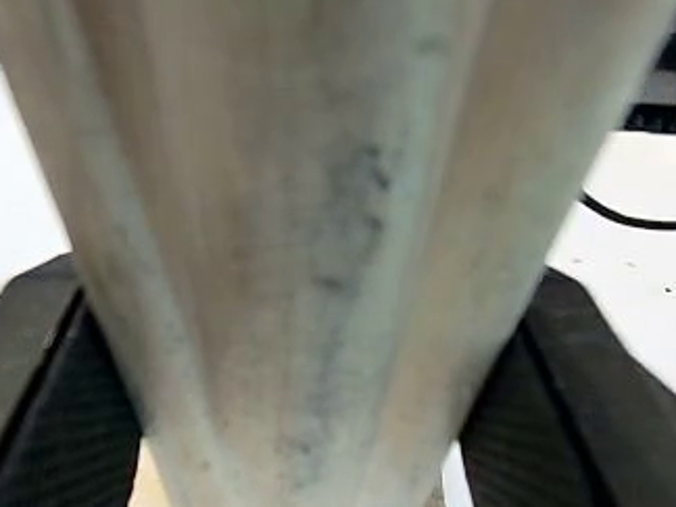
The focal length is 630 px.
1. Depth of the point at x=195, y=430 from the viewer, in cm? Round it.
around 8 centimetres
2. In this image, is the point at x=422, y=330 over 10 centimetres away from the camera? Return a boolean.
false
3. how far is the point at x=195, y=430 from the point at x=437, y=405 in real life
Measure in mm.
around 29 millimetres
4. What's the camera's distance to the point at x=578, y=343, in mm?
around 66 millimetres
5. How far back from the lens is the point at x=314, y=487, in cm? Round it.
around 8 centimetres
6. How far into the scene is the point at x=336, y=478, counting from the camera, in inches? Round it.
around 3 inches
